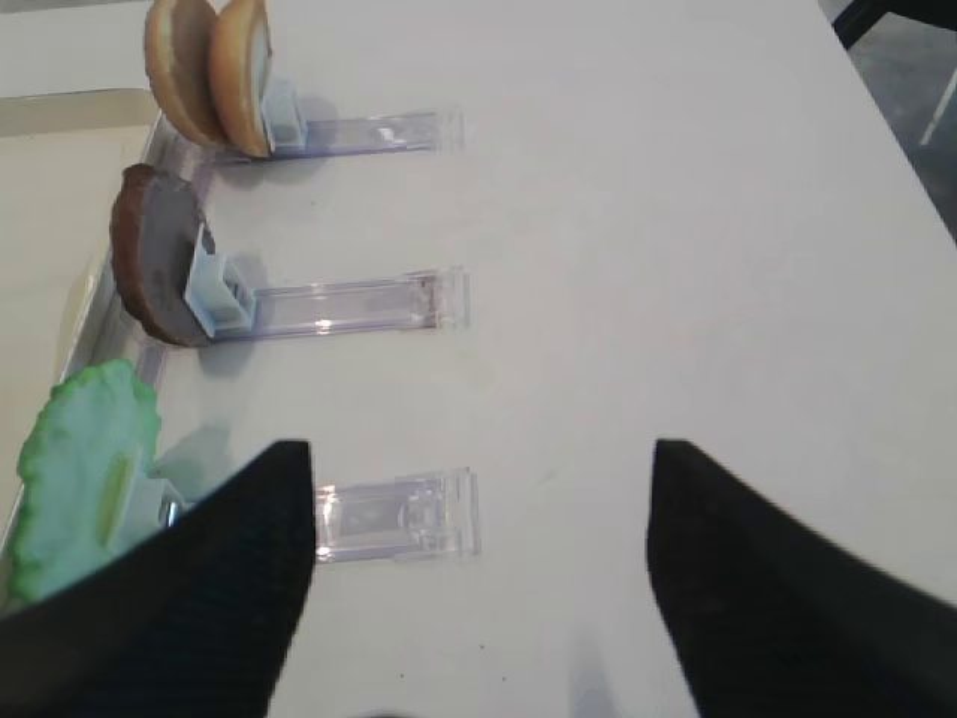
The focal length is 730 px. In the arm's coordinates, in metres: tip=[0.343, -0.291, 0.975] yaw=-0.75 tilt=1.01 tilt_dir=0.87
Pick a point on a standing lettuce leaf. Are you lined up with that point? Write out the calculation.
Standing lettuce leaf: at (84, 477)
Going straight down, the gripper lands at: (522, 706)
Gap right in the picture ≈ -0.155 m
Gap up in the picture ≈ 0.066 m
Picture right, in the arm's axes = (cos(yaw), sin(yaw)) = (cos(-0.75), sin(-0.75)) = (0.732, -0.682)
Picture up, in the arm's axes = (-sin(yaw), cos(yaw)) = (0.682, 0.732)
Move = gap right × picture right + gap up × picture up = -0.155 × (0.732, -0.682) + 0.066 × (0.682, 0.732) = (-0.068, 0.154) m
New position = tip + move = (0.343, -0.291) + (-0.068, 0.154) = (0.275, -0.137) m
Length of the move = √((-0.068)² + 0.154²) = 0.168 m
Lined up (within 0.02 m)? 0.168 ≥ 0.02, so no
